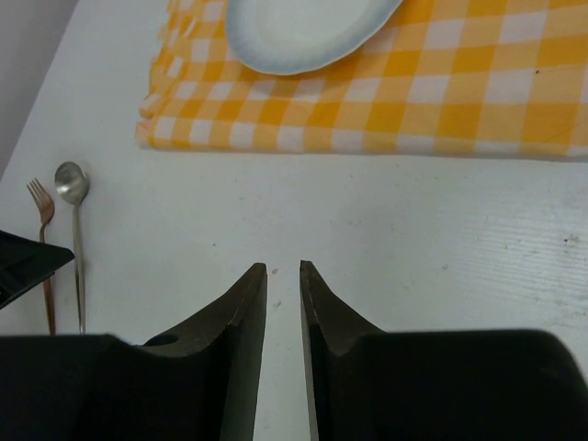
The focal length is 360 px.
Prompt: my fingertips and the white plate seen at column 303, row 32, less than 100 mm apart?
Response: no

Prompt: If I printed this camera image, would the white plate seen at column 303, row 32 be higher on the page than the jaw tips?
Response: Yes

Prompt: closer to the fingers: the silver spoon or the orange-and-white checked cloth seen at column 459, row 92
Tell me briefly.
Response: Nearer: the orange-and-white checked cloth

